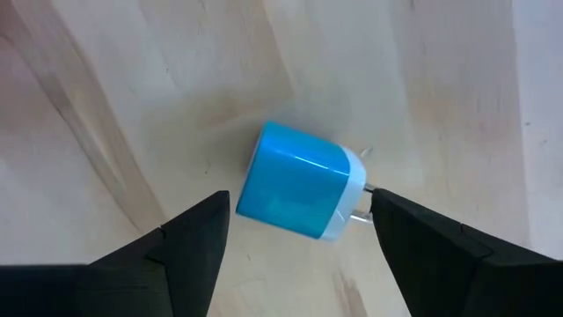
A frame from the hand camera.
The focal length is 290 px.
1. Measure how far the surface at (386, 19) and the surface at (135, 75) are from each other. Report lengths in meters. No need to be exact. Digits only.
0.10
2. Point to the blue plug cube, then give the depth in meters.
(293, 190), 0.10 m
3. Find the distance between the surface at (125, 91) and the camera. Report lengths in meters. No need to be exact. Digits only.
0.12
